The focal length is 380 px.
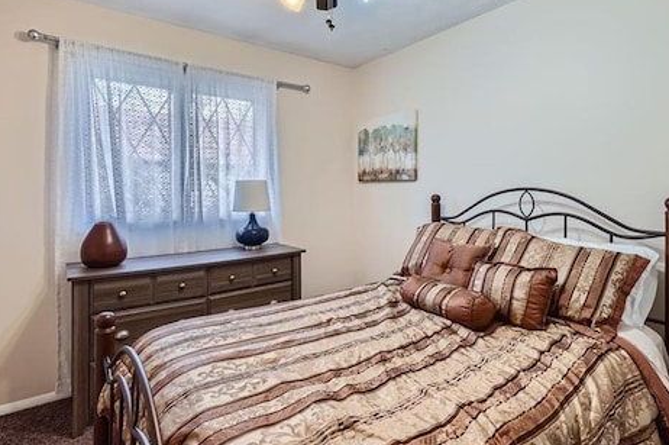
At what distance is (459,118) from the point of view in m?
2.86

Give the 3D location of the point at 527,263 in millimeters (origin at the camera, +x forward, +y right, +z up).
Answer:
(1965, 1013, -206)

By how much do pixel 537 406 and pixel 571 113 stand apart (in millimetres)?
1781

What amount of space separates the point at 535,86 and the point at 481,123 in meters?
0.44

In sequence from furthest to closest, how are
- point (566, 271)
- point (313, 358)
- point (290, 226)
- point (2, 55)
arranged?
point (290, 226) > point (2, 55) > point (566, 271) > point (313, 358)

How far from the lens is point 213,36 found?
3088 mm

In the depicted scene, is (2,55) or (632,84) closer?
(632,84)

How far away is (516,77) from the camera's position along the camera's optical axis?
246 centimetres

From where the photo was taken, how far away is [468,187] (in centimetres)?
283

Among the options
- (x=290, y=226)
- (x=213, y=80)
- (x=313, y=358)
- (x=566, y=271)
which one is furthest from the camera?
(x=290, y=226)

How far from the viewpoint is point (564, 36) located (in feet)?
7.20

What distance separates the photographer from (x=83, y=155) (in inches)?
102

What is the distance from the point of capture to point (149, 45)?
2836 millimetres

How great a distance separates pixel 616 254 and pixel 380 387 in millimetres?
1331

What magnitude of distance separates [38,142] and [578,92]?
336cm

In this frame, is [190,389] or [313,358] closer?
[190,389]

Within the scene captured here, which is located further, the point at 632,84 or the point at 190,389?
the point at 632,84

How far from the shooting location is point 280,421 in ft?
3.54

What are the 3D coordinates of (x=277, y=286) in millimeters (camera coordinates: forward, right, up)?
(2980, -423, -471)

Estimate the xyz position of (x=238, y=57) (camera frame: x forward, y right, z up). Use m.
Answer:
(3.22, -0.81, 1.41)

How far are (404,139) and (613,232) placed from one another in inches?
69.0

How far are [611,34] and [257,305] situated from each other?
2811mm

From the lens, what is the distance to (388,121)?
3465mm
